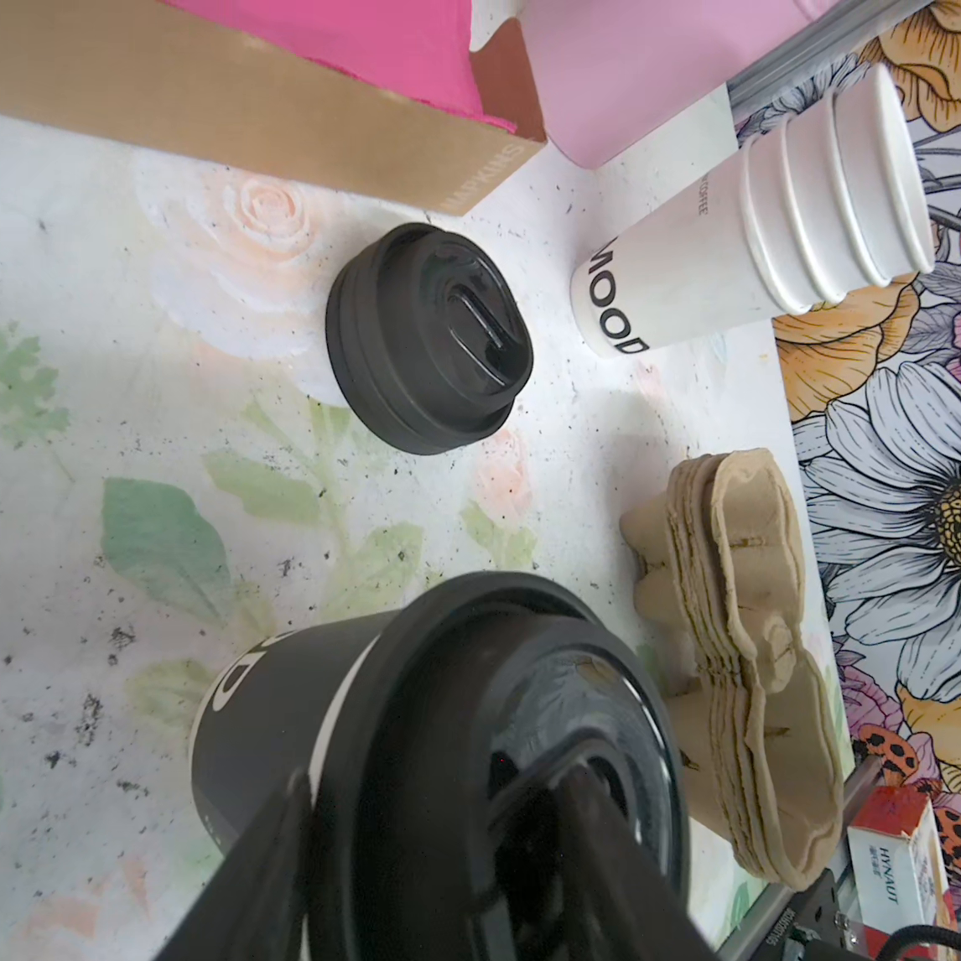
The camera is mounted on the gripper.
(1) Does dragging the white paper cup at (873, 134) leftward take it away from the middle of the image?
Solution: no
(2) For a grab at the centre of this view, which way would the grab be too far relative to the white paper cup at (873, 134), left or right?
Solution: left
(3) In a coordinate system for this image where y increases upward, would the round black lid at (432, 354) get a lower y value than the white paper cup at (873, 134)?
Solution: yes
